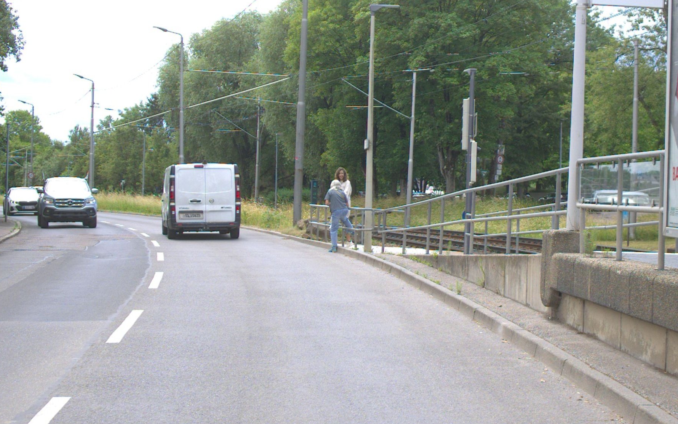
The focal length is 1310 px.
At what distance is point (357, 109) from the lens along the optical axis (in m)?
79.7

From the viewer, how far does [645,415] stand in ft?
26.3

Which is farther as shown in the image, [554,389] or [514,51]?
[514,51]

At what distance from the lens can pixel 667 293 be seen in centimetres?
899

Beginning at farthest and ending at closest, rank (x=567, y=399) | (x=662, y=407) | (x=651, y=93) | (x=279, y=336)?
1. (x=651, y=93)
2. (x=279, y=336)
3. (x=567, y=399)
4. (x=662, y=407)

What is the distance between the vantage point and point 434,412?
8857mm

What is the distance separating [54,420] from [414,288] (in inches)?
426

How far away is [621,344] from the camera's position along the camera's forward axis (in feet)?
34.7

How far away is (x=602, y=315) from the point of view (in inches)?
442

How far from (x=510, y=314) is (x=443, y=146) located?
66.4 metres

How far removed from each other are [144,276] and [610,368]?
38.9 feet

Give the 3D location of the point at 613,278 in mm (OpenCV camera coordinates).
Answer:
(2206, 532, 10480)

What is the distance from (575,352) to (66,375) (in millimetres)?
4113

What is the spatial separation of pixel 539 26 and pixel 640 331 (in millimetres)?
60642

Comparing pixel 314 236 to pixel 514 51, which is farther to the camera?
pixel 514 51

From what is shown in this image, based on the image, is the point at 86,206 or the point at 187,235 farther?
the point at 86,206

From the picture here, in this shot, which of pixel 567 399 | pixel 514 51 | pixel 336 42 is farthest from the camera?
pixel 336 42

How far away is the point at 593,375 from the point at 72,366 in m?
4.19

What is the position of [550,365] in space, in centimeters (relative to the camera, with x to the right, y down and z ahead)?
(174, 125, 1072)

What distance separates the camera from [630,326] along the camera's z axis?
10286mm

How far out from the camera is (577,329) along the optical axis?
39.4ft

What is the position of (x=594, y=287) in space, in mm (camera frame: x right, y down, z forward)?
(2164, 637, 11056)

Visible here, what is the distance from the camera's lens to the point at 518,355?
11.6m
